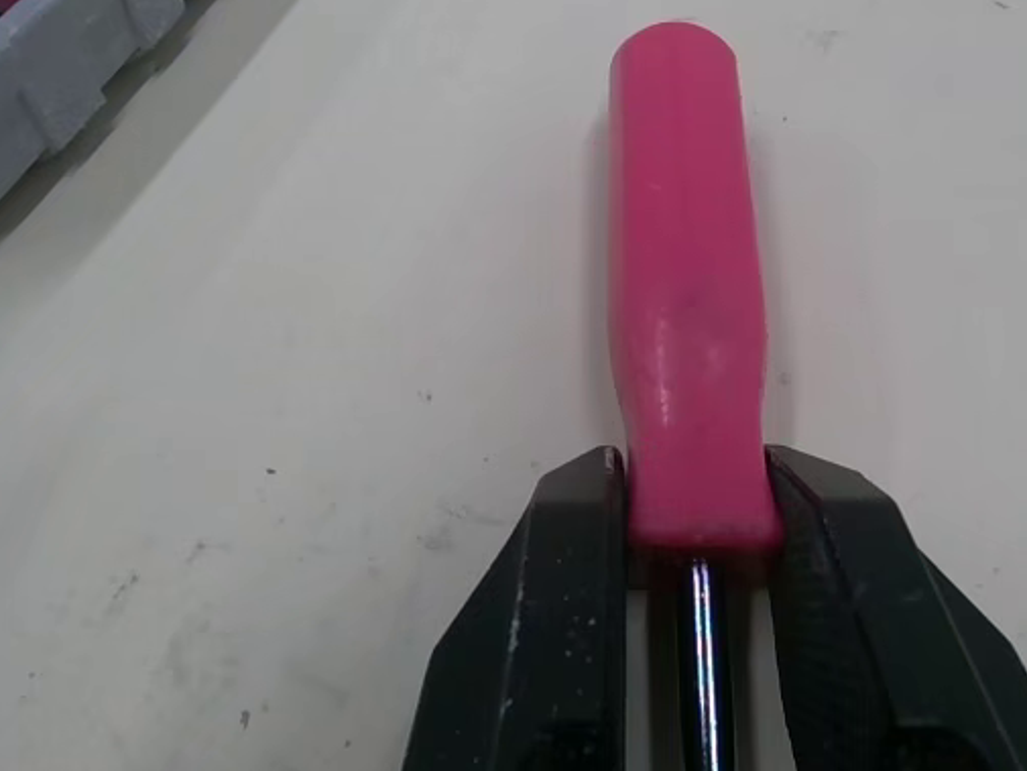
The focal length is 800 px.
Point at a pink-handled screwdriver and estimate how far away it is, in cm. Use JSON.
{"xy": [684, 281], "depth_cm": 9.8}
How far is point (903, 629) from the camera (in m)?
0.064
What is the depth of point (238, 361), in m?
0.111
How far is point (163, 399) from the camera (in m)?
0.107
